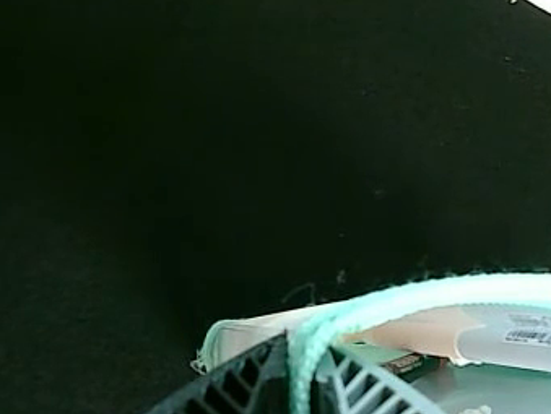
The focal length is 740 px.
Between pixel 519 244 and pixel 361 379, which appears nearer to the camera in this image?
pixel 361 379

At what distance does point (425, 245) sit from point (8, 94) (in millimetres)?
147

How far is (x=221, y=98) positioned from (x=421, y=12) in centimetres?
7.9

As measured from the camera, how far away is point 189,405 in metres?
0.115

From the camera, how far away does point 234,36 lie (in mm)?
258

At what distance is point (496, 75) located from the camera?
0.882ft

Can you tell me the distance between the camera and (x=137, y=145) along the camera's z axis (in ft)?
0.826

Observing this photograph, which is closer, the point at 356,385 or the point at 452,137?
the point at 356,385

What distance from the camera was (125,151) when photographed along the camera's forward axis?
251mm

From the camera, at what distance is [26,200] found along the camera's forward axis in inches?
9.71

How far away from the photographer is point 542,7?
0.273m

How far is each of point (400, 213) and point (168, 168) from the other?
8.2 cm

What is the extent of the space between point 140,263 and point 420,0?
0.444 ft

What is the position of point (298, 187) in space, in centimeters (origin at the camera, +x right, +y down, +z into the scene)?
(0.8, -0.7, 25.7)

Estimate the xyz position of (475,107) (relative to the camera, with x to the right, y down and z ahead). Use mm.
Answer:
(73, -36, 267)

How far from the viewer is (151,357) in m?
0.248
